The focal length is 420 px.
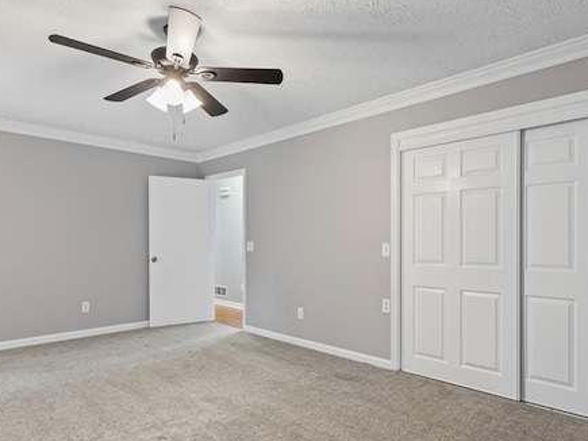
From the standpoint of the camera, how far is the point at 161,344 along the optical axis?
4.51 metres

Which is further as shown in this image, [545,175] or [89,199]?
[89,199]

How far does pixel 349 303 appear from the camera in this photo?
4.09m

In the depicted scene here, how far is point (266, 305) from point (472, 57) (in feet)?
10.9

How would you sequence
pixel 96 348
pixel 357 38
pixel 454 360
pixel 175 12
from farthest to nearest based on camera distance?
1. pixel 96 348
2. pixel 454 360
3. pixel 357 38
4. pixel 175 12

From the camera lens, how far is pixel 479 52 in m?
2.91

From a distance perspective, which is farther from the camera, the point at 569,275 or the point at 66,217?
the point at 66,217

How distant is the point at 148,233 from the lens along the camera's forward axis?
18.0ft

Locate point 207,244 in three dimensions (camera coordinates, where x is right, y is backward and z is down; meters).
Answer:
(-1.23, -5.84, 0.34)

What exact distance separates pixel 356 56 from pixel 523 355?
2.44m

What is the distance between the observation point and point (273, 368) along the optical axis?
3.72m

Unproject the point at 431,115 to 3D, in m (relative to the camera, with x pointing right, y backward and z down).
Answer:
(1.15, -3.55, -0.87)

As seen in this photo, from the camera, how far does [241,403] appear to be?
9.51 feet

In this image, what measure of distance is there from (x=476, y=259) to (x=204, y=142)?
11.7ft

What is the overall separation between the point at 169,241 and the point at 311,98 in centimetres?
289

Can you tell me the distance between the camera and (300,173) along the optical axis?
4.63 meters

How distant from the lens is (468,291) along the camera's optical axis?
3.30 meters

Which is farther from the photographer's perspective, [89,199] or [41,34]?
[89,199]

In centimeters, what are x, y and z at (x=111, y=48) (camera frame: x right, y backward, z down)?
(-120, -274, -113)

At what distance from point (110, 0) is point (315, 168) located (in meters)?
2.64

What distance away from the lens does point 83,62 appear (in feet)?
9.63

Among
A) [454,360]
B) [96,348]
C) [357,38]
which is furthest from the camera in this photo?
[96,348]

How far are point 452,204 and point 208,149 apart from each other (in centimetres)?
350
